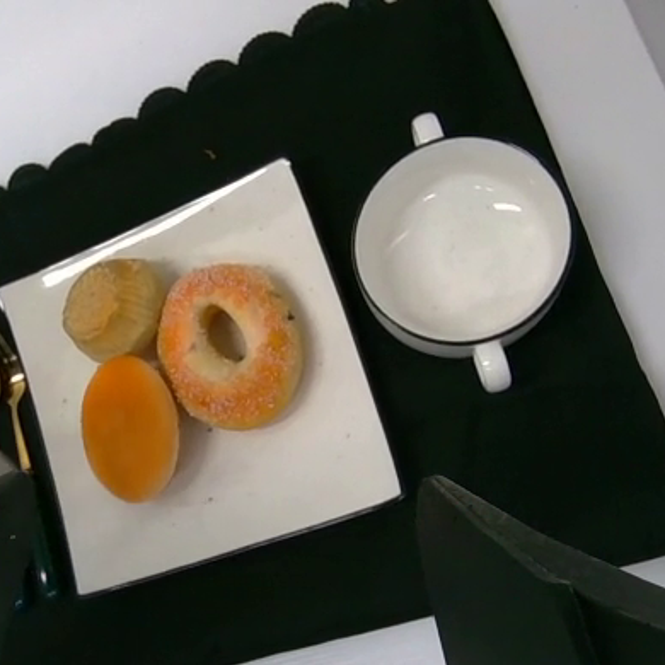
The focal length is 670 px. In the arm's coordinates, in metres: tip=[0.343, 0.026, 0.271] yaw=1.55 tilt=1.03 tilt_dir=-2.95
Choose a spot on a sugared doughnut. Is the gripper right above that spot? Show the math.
Sugared doughnut: at (227, 393)
Where the gripper would land: (380, 487)
Gap right in the image: about -0.080 m
Gap up in the image: about 0.051 m
Image right, in the arm's axes = (cos(yaw), sin(yaw)) = (cos(1.55), sin(1.55)) = (0.021, 1.000)
Image up, in the arm's axes = (-sin(yaw), cos(yaw)) = (-1.000, 0.021)
Move = gap right * image right + gap up * image up = -0.080 * (0.021, 1.000) + 0.051 * (-1.000, 0.021) = (-0.053, -0.079) m
Goal = tip + move = (0.343, 0.026) + (-0.053, -0.079) = (0.290, -0.053) m
Length of the move = sqrt((-0.053)^2 + (-0.079)^2) = 0.095 m
Lined up (within 0.02 m)? 0.095 >= 0.02, so no
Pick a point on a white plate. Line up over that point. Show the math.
White plate: at (311, 469)
Where the gripper would land: (380, 487)
Gap right in the image: about -0.040 m
Gap up in the image: about 0.010 m
Image right, in the arm's axes = (cos(yaw), sin(yaw)) = (cos(1.55), sin(1.55)) = (0.021, 1.000)
Image up, in the arm's axes = (-sin(yaw), cos(yaw)) = (-1.000, 0.021)
Move = gap right * image right + gap up * image up = -0.040 * (0.021, 1.000) + 0.010 * (-1.000, 0.021) = (-0.011, -0.040) m
Goal = tip + move = (0.343, 0.026) + (-0.011, -0.040) = (0.332, -0.014) m
Length of the move = sqrt((-0.011)^2 + (-0.040)^2) = 0.041 m
Lined up already (within 0.02 m)? 0.041 >= 0.02, so no
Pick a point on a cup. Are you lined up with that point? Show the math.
Cup: at (462, 229)
Where the gripper would land: (380, 487)
Gap right in the image: about 0.047 m
Gap up in the image: about 0.143 m
Image right, in the arm's axes = (cos(yaw), sin(yaw)) = (cos(1.55), sin(1.55)) = (0.021, 1.000)
Image up, in the arm's axes = (-sin(yaw), cos(yaw)) = (-1.000, 0.021)
Move = gap right * image right + gap up * image up = 0.047 * (0.021, 1.000) + 0.143 * (-1.000, 0.021) = (-0.142, 0.050) m
Goal = tip + move = (0.343, 0.026) + (-0.142, 0.050) = (0.201, 0.076) m
Length of the move = sqrt((-0.142)^2 + 0.050^2) = 0.151 m
Lined up (within 0.02 m)? 0.151 >= 0.02, so no
